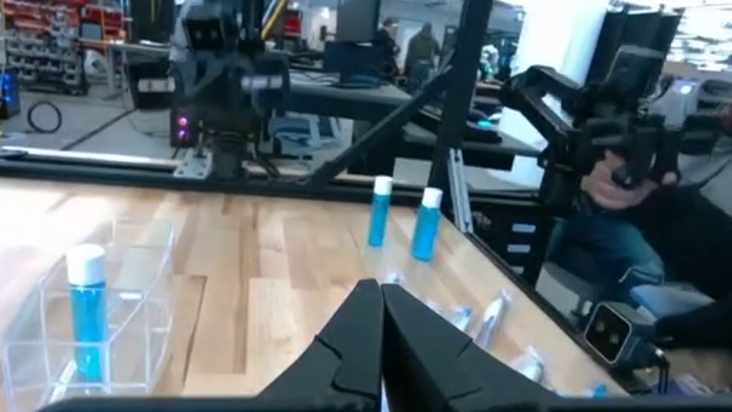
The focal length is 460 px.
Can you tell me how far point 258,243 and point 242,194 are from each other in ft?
0.610

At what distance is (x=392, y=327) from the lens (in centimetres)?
8.5

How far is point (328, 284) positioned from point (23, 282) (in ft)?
0.961

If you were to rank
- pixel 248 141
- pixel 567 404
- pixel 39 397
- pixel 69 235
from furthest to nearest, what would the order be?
pixel 248 141 > pixel 69 235 > pixel 39 397 > pixel 567 404

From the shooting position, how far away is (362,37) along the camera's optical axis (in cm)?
127.8

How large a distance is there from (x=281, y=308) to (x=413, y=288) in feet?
0.511

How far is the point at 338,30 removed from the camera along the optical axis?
132.8cm

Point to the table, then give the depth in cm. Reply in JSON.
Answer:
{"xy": [504, 281], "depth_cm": 56.8}

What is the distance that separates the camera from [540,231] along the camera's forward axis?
2.910ft

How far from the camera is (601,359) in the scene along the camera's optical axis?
42.6 centimetres

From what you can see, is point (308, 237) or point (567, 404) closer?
point (567, 404)

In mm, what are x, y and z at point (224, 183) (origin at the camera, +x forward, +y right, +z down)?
(720, -226, -36)

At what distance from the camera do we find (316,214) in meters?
0.697

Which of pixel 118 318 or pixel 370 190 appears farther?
pixel 370 190

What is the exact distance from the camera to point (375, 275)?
53.2 cm

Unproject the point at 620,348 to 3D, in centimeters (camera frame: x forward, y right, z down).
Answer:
(41.5, 22.4, 12.6)

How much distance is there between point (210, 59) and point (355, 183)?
0.350 meters

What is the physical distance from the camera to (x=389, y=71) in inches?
52.51
